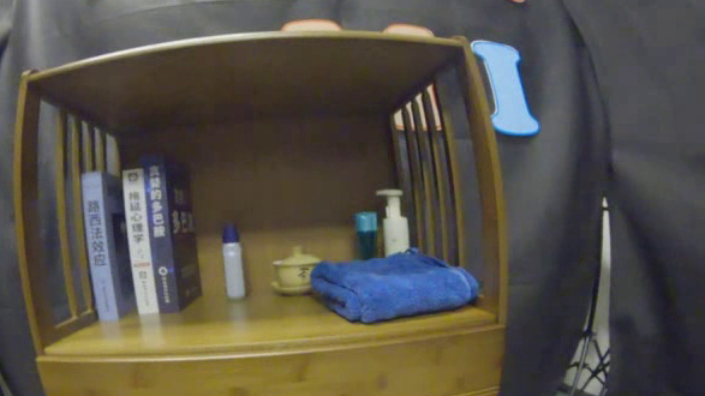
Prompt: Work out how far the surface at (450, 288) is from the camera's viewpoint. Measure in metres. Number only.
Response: 0.456

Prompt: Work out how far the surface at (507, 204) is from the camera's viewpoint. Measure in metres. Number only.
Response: 0.902

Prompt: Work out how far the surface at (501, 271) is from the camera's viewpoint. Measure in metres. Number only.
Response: 0.428

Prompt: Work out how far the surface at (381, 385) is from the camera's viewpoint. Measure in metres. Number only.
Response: 0.371

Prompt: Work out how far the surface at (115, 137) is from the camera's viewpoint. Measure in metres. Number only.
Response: 0.657

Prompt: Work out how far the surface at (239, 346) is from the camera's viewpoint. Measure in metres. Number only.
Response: 0.358

